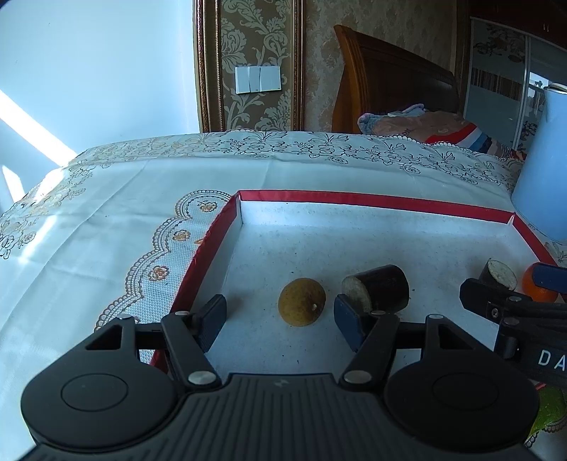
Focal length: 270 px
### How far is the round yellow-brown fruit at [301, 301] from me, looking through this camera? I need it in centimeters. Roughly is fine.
15 centimeters

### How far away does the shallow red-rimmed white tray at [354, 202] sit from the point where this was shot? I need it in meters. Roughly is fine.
0.23 meters

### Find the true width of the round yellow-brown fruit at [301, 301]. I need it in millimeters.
28 millimeters

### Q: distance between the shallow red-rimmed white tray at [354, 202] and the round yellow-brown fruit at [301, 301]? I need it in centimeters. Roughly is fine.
12 centimeters

